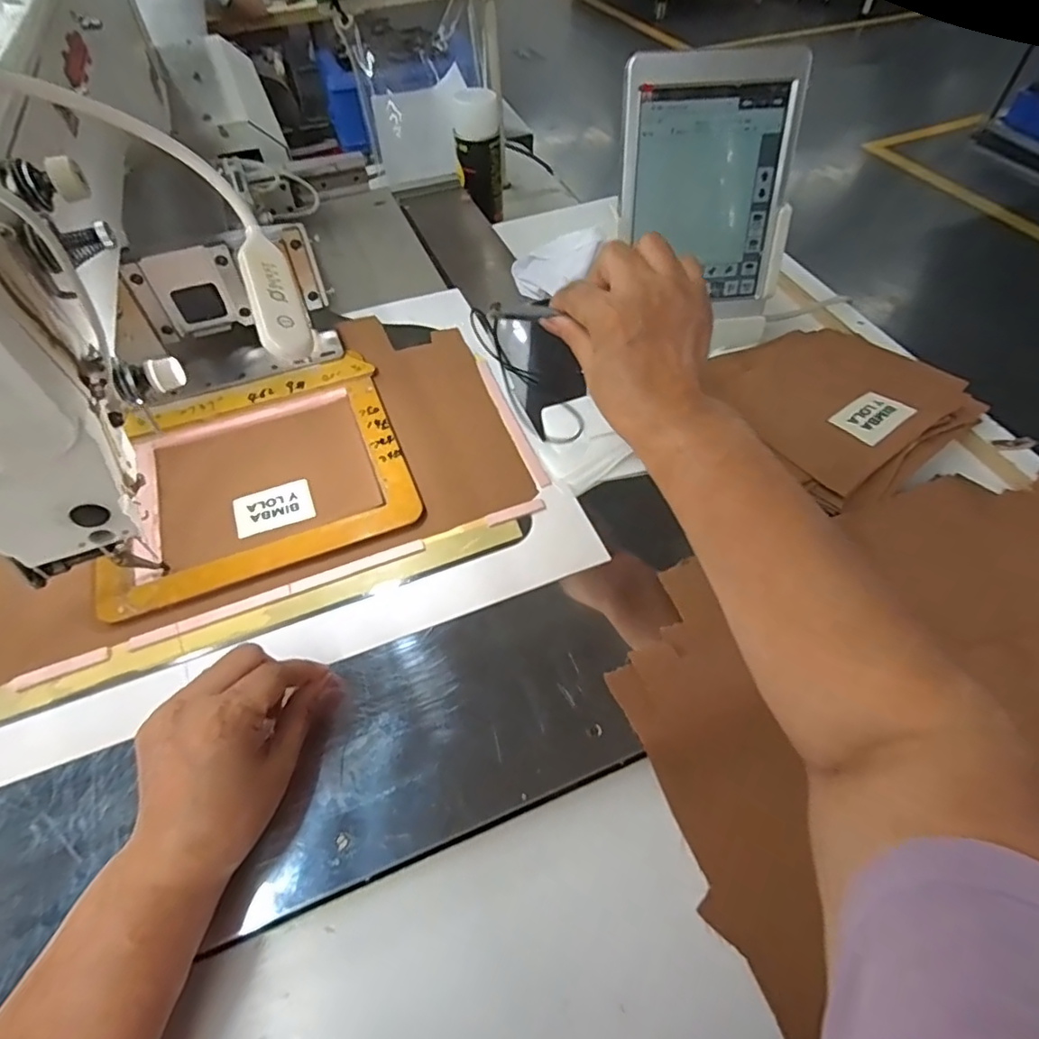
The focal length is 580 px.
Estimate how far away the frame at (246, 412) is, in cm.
48.0
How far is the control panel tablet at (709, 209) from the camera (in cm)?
50.6
